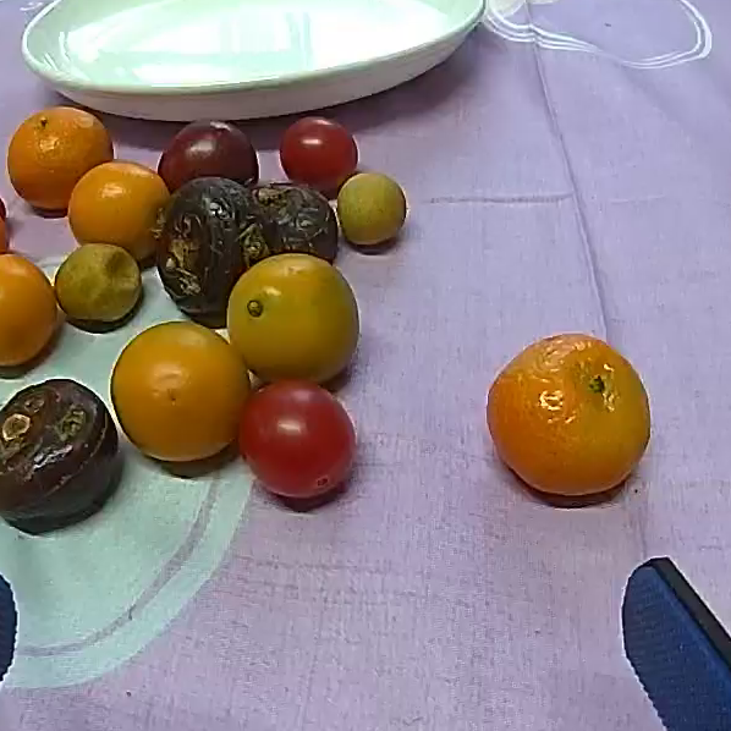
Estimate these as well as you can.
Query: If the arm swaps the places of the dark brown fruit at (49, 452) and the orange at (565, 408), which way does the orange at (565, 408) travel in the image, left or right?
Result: Left
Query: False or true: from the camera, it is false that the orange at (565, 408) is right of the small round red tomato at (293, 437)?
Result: False
